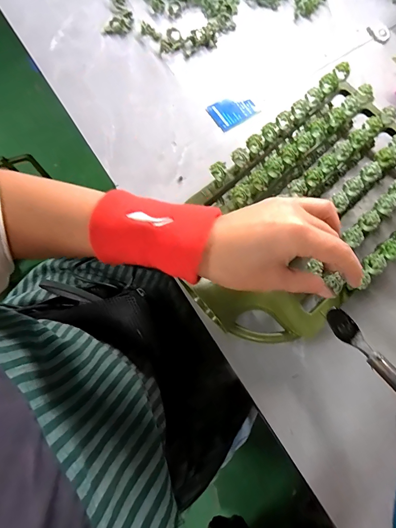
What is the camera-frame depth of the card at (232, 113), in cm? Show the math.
Edges: (214, 122), (251, 99)
Physical span across the view ≈ 6.1 cm
Span in the image = √((251 - 214)² + (122 - 99)²) = 44 px
Focal length ≈ 330 px
Depth = focal length × physical span / span in the image = 330 × 6.1 / 44 = 45.7 cm
